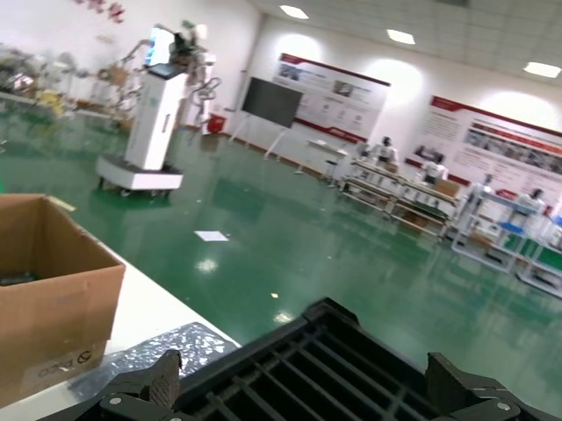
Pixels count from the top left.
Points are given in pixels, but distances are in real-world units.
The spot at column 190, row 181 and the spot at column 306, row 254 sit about 200 cm from each other.
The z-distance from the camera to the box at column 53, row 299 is 38 cm.
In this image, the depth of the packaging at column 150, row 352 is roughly 51 cm.
